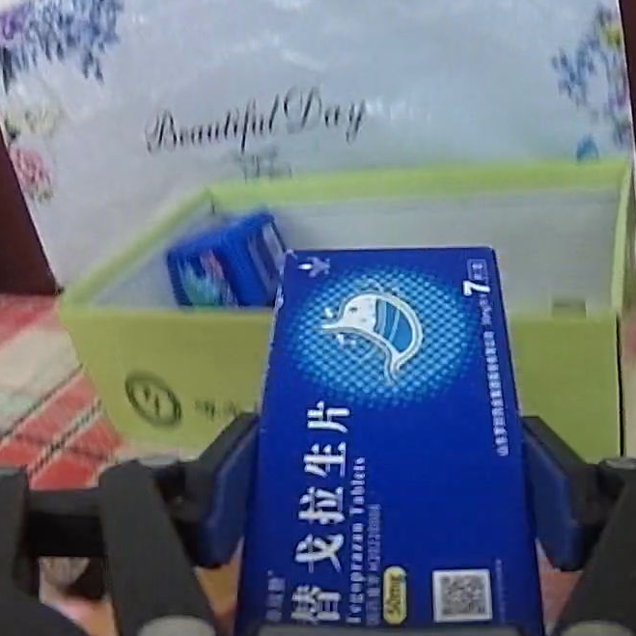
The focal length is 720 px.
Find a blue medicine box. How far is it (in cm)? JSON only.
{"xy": [386, 495], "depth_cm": 11.2}
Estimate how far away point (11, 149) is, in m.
0.54
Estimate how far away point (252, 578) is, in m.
0.10
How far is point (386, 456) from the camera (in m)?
0.12
